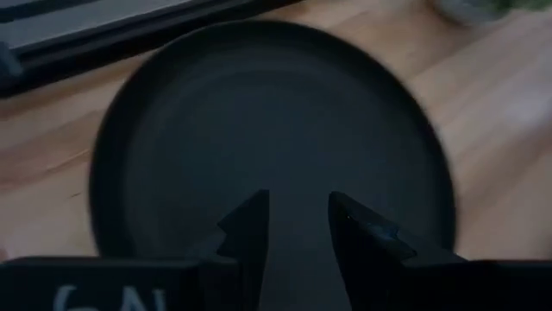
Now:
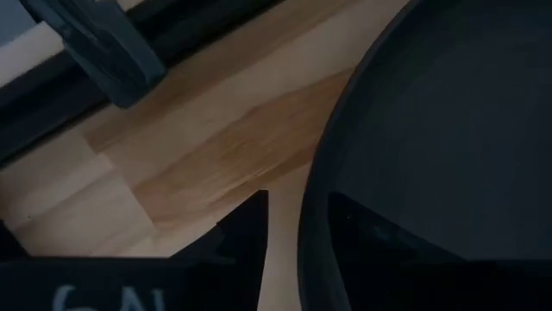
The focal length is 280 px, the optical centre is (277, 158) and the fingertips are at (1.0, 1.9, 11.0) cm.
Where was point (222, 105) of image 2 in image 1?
[69, 110]
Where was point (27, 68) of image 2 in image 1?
out of view
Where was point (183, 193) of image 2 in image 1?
[25, 163]
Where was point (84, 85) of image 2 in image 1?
out of view
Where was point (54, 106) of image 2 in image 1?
out of view
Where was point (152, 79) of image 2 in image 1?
[13, 76]
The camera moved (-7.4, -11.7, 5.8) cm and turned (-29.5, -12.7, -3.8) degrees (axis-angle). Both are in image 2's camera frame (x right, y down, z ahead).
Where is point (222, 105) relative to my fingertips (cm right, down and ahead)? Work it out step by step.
Match in image 1: (69, 110)
Lens distortion: small
Without the rotation = (69, 110) rotated by (29.5, 12.7, 3.8) degrees = (124, -64)
Disparity in y = -64 - 105 = -169 px
Pixels from centre = -64 - 158 = -222 px
Depth = (focal length * move down - pixels from centre * move ahead) / disparity = (280 * (-11.7) - (-222) * 5.8) / (-169) = (-3276 - (-1287.6)) / (-169) = -1988.4 / (-169) = 11.8 cm
Right of the camera = (x - centre x) * depth / focal length = (222 - 277) * 11.8 / 280 = -2.3 cm
Down from the camera = (y - centre y) * depth / focal length = (105 - 158) * 11.8 / 280 = -2.2 cm
From the fingertips = (right, down, depth) - fingertips = (-2.3, -2.2, 11.8) - (1.0, 1.9, 11.0) = (-3.3, -4.1, 0.8) cm
Is that point where the fingertips would close? no
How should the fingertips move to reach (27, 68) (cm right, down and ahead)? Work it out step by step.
Match in image 1: out of view, so can't triangulate
Depth by eye: about 10.4 cm
Right of the camera = (x - centre x) * depth / focal length = (27 - 277) * 10.4 / 280 = -9.3 cm
Down from the camera = (y - centre y) * depth / focal length = (68 - 158) * 10.4 / 280 = -3.3 cm
From the fingertips = (right, down, depth) - fingertips = (-9.3, -3.3, 10.4) - (1.0, 1.9, 11.0) = (-10.3, -5.2, -0.6) cm
Is that point where the fingertips would close? no
